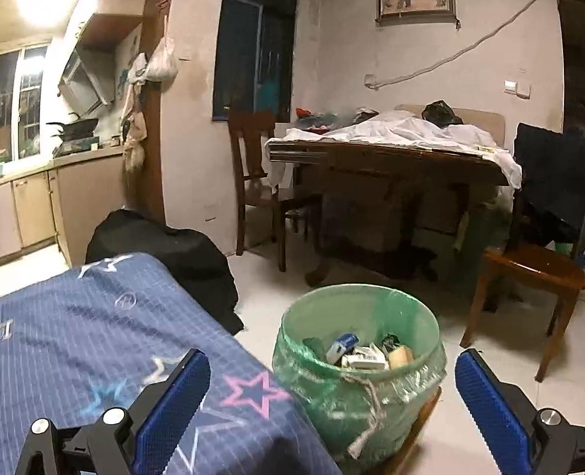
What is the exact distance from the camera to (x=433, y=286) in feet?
5.099

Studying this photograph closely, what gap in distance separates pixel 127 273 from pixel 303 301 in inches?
13.11

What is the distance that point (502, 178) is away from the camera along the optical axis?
0.816m

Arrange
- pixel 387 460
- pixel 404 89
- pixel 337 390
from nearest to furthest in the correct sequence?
pixel 337 390, pixel 387 460, pixel 404 89

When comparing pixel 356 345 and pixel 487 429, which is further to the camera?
pixel 356 345

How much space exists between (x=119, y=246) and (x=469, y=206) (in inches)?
77.76

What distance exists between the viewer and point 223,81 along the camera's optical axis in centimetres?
178.0

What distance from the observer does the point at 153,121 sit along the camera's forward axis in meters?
1.479

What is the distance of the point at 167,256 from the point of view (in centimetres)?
129.1

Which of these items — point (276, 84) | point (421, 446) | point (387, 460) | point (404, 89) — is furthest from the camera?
point (276, 84)

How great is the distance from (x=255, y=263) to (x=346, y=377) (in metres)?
1.639

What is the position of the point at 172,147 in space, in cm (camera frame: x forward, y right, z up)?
(158.8, -68.3, 51.4)

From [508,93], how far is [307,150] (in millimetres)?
1414

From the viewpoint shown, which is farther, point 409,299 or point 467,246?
point 467,246

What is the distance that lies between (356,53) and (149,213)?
1875mm

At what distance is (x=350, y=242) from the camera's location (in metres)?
1.607

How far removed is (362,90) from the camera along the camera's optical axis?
2.098 meters

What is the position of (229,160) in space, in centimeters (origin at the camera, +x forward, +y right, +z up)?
(192.7, -41.6, 50.4)

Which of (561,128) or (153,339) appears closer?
(153,339)

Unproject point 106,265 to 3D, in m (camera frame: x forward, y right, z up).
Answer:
(0.546, -0.385, -0.048)

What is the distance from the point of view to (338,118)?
208.0 centimetres

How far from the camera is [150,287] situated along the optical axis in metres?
0.472

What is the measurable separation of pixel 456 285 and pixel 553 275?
2.675 feet
